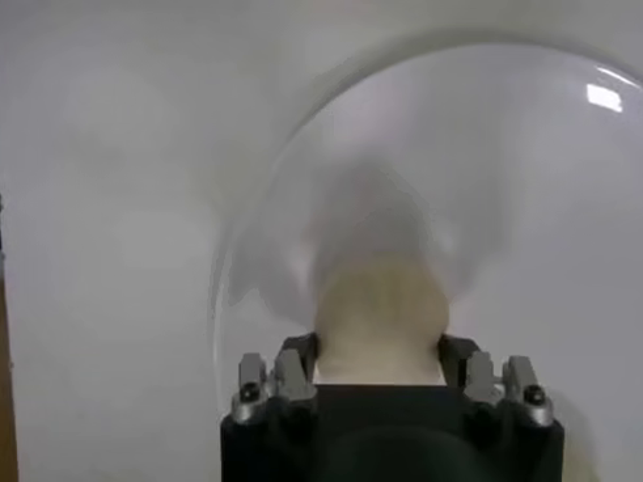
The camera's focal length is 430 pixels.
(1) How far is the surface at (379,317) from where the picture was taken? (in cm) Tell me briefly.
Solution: The z-distance from the camera to the surface at (379,317) is 22.4 cm.
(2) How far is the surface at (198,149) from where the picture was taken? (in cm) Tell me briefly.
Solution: The z-distance from the camera to the surface at (198,149) is 24.6 cm.
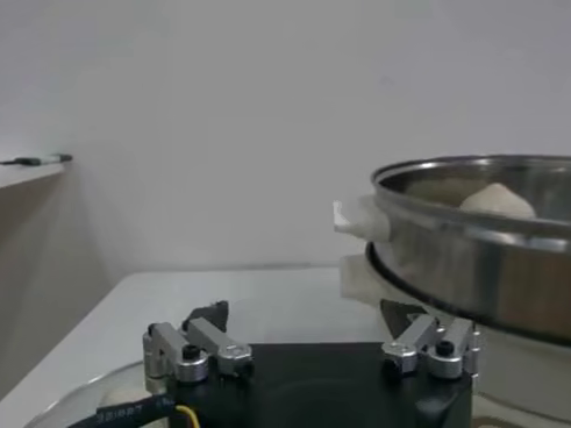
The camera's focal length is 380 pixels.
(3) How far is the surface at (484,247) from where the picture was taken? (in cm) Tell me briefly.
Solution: The z-distance from the camera to the surface at (484,247) is 23.0 cm.
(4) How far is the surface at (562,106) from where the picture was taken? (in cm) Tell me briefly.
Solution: The z-distance from the camera to the surface at (562,106) is 62.0 cm.
